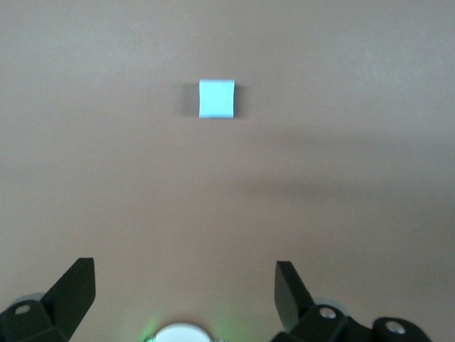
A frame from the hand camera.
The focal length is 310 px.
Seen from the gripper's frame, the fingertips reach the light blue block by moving 3 cm to the right, 15 cm up and 37 cm forward.
